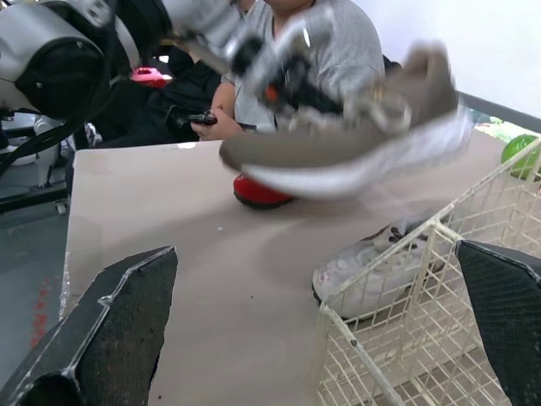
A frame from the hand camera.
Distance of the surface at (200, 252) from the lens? Depth: 0.376 m.
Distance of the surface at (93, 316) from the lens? Depth: 0.064 m.
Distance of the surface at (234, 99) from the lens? Depth: 0.966 m.
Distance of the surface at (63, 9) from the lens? Depth: 0.290 m.
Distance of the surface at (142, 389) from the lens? Depth: 0.076 m.
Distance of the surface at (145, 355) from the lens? Depth: 0.078 m.
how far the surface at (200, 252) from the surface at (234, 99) About 0.667 m, straight-line.
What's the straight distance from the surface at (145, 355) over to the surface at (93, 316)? Estimated: 0.019 m.
